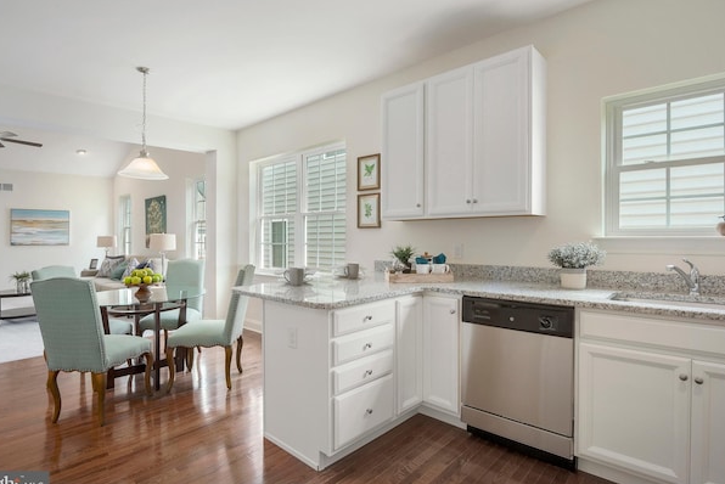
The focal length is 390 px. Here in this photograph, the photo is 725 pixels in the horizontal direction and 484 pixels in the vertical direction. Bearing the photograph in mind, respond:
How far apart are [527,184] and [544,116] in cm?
55

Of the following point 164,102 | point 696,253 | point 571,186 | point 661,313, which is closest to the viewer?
point 661,313

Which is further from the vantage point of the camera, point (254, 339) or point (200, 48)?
point (254, 339)

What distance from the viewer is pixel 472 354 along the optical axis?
2437 millimetres

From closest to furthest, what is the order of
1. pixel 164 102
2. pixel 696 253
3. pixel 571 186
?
pixel 696 253 < pixel 571 186 < pixel 164 102

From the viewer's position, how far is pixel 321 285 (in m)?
2.80

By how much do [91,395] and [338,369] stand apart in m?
2.34

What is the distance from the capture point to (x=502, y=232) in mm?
2947

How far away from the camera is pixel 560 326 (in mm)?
2117

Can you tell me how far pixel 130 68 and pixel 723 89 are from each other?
432 cm

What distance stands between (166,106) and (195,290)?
2.21 m

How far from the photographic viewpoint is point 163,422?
2654 millimetres

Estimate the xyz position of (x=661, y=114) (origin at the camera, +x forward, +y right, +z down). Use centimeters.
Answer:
(243, 182, -77)

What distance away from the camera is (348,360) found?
2.18 meters

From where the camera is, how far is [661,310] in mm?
1836

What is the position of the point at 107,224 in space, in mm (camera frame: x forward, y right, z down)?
(9301, -6126, -425)

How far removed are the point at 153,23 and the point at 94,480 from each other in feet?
9.45

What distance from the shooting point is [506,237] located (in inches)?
115

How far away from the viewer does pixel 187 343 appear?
123 inches

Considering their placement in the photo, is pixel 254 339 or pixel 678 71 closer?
pixel 678 71

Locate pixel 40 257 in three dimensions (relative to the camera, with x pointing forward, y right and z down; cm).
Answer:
(835, -696, 33)

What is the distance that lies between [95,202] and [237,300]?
26.5 ft

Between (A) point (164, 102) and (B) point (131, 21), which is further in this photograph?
(A) point (164, 102)
